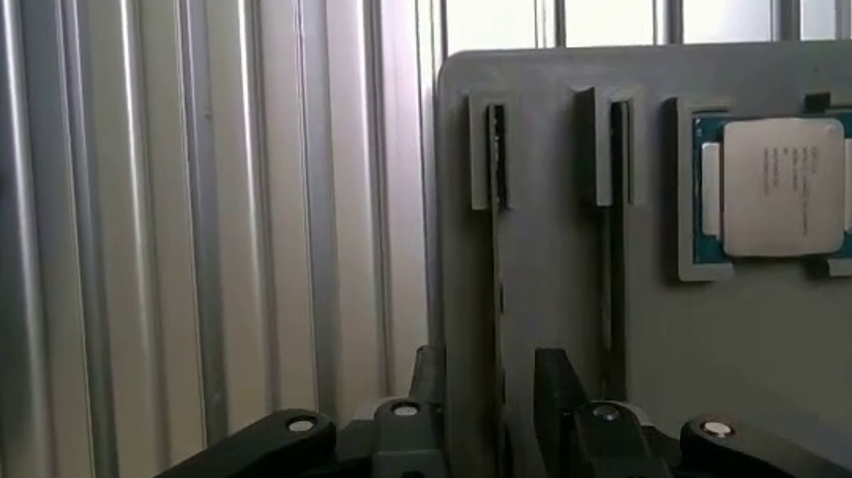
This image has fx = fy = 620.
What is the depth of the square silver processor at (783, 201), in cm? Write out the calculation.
True size ≈ 4.2 cm
Edge pixels: (783, 119), (783, 256)
Apparent size = 256 − 119 = 137 px
Distance from the camera = focal length × true size / apparent size = 620 × 4.2 / 137 = 19.0 cm
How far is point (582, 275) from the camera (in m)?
0.204
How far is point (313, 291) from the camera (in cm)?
21.5
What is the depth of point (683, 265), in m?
0.193
